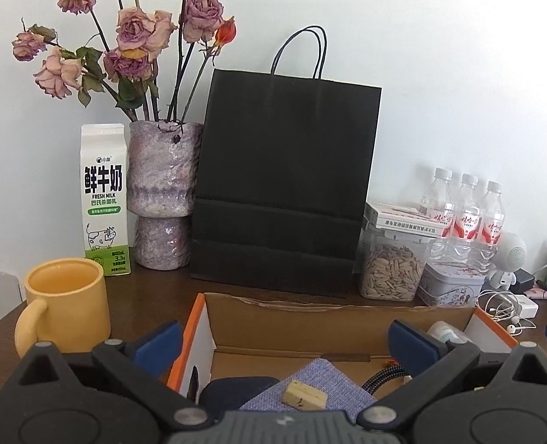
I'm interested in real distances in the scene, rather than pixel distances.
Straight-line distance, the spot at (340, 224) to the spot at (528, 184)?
about 47.5 cm
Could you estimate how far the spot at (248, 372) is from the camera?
about 29.9 cm
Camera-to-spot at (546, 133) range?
about 51.3 cm
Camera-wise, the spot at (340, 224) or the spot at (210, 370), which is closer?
the spot at (210, 370)
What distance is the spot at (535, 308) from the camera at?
about 43.9 cm
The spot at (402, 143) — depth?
about 54.8 cm
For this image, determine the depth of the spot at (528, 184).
about 54.4 cm
